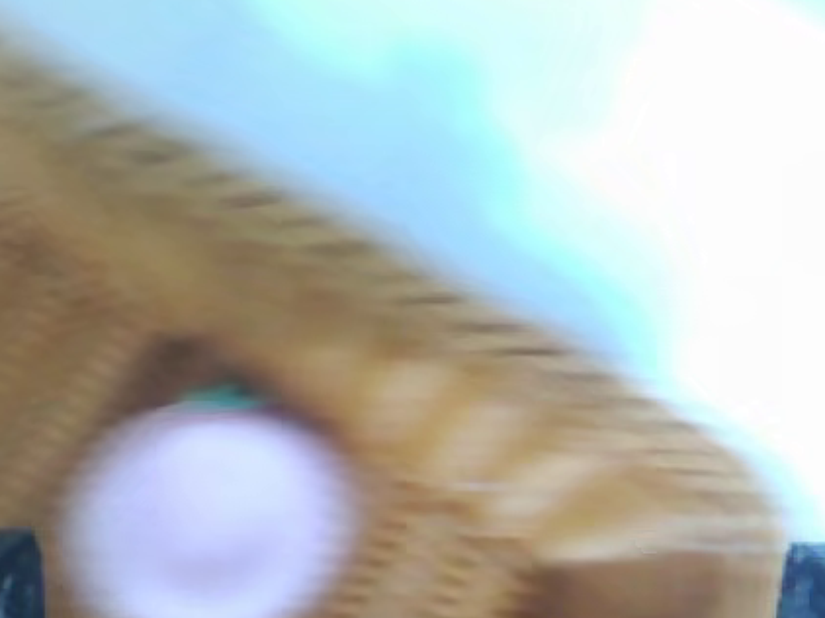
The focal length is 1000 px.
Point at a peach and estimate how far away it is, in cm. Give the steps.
Position in the image: (210, 523)
Endpoints: (108, 444), (307, 607)
Apparent size = sqrt((307 - 108)^2 + (607 - 444)^2) = 257 px
Actual size ≈ 6.8 cm
Distance from the camera = focal length * actual size / apparent size = 1000 * 6.8 / 257 = 26.5 cm
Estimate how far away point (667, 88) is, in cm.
28.4
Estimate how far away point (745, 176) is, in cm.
28.1
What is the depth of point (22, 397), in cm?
27.1
